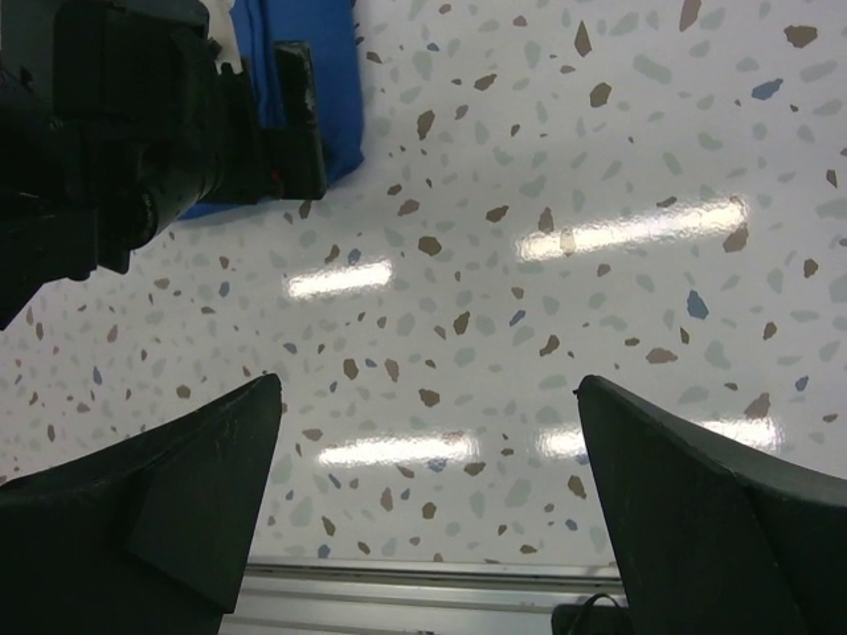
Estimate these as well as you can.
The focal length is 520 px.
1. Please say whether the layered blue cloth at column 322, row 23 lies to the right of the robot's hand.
No.
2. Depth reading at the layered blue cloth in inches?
Roughly 17.0 inches.
